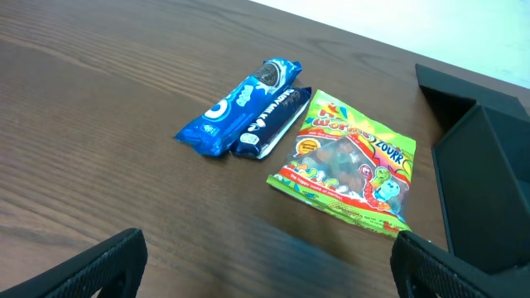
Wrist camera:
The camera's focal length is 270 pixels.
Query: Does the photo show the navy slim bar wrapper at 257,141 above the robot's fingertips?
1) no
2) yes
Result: 2
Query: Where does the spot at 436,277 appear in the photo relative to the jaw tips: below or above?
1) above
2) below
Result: 2
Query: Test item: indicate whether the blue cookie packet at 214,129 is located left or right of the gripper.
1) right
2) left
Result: 2
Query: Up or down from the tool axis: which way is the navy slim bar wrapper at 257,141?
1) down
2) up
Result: 1
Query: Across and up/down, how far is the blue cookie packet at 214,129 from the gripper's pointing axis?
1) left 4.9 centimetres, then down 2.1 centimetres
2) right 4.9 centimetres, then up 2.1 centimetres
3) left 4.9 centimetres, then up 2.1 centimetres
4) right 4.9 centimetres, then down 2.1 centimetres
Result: 1
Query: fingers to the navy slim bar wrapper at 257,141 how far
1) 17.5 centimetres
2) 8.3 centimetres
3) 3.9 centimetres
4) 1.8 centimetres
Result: 1
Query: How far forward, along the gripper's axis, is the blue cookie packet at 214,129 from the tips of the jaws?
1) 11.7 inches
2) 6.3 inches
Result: 2
